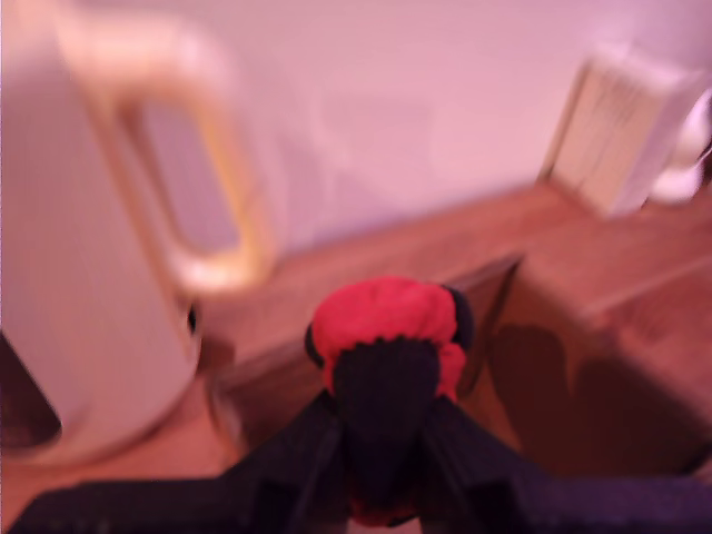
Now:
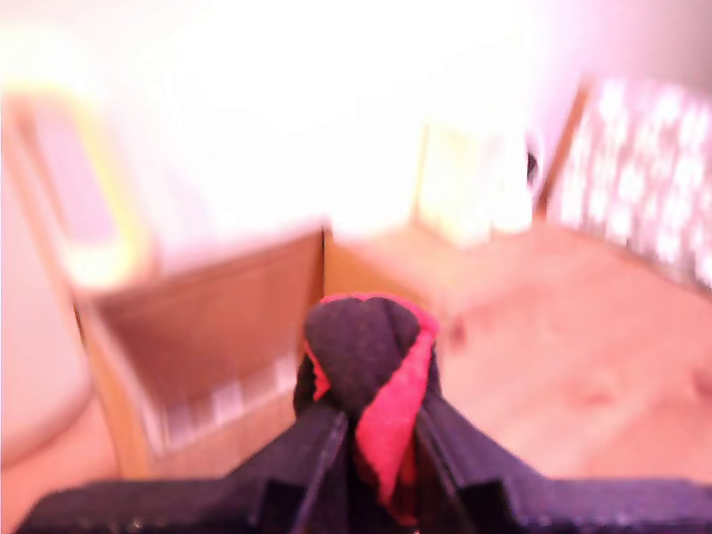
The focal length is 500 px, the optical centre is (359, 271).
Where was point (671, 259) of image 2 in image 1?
out of view
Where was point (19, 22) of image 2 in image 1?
out of view
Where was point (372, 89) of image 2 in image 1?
out of view
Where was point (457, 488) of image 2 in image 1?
on the gripper
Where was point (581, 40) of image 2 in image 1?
out of view
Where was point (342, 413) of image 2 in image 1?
on the gripper
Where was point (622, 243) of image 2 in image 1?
out of view
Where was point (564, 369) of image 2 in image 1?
out of view
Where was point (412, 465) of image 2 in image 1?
on the gripper
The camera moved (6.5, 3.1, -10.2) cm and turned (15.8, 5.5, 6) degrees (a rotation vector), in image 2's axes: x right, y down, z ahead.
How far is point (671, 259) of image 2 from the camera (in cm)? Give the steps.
In image 1: out of view, so can't triangulate
Depth by eye ≈ 66.5 cm
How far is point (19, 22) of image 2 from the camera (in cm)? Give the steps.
In image 1: out of view, so can't triangulate
Depth by eye ≈ 35.6 cm
